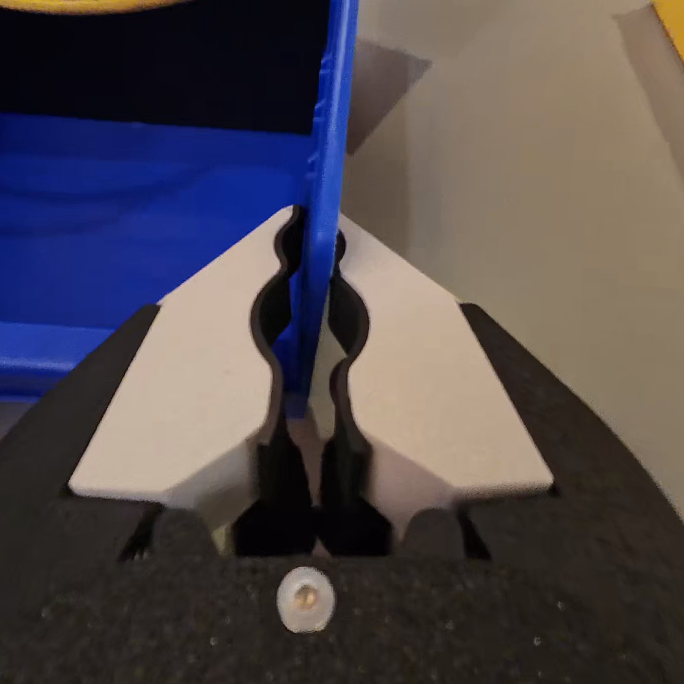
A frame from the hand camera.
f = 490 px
> Measure pixel (541, 169) to pixel (654, 8), straight line. Give it in meters. Number only.
0.183
> Estimate, in the real 3D scene, the distance from pixel (221, 395) to pixel (377, 486). Give it in meters. Number only.
0.027
> Which is closer: pixel (654, 8), pixel (377, 486)?
pixel (377, 486)
> Report the depth value at pixel (268, 311). Give it in meters. Number only.
0.098
> Which one is closer to the lens, pixel (221, 395) or pixel (286, 256), in this image?
pixel (221, 395)
